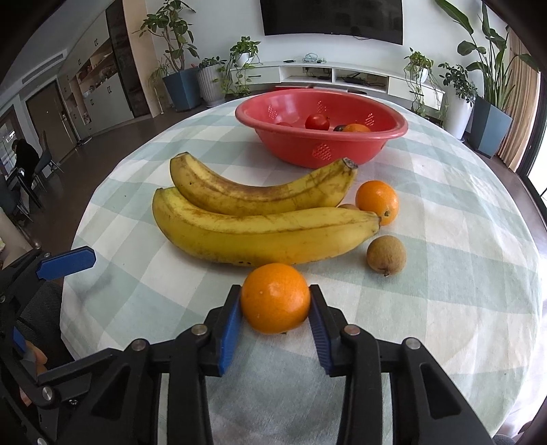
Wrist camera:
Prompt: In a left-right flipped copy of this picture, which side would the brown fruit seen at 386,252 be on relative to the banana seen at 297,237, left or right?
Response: left

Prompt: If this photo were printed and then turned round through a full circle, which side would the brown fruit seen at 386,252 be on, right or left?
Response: right

